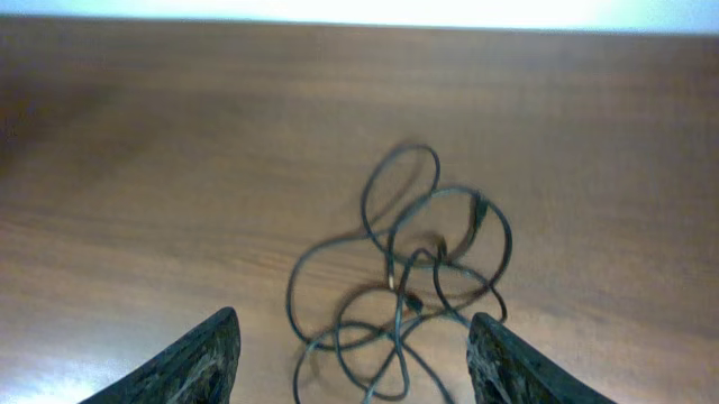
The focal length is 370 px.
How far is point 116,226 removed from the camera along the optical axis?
1.836 ft

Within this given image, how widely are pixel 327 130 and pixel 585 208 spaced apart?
372 mm

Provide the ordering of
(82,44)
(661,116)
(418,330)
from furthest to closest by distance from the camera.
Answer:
(82,44) > (661,116) > (418,330)

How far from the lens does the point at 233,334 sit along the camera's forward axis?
91 millimetres

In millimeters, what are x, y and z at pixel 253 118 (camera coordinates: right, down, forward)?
(-165, -131, 581)

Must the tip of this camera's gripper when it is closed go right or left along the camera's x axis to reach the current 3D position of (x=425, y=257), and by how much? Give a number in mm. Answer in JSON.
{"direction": "right", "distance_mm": 91}

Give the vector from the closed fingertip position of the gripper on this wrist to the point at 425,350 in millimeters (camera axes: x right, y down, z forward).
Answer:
(85, 151, 355)

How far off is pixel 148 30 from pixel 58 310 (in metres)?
0.50

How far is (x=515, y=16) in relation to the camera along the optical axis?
0.55 metres

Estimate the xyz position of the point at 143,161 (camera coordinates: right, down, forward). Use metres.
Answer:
(-0.346, -0.064, 0.587)

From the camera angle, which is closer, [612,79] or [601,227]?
[601,227]

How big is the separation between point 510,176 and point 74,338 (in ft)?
2.15

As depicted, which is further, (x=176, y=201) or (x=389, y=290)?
(x=176, y=201)

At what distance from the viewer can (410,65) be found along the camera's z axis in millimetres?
570

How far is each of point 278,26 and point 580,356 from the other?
2.167 ft

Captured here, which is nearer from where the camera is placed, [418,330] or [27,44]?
[418,330]

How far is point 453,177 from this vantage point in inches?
20.00

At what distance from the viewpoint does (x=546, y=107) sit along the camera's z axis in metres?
0.52

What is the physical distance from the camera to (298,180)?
0.54 meters

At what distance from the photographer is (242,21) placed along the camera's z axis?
0.64 metres

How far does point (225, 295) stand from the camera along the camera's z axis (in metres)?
0.50

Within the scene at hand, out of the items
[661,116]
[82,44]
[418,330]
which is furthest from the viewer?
[82,44]

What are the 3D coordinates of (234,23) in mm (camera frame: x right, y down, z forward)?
(-217, -316, 645)

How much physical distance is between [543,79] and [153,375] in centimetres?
60.0

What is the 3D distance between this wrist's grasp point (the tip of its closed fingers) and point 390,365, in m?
0.40

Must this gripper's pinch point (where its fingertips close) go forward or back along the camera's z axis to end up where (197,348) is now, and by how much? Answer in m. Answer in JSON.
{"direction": "back", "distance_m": 0.023}

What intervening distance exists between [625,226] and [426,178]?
0.843ft
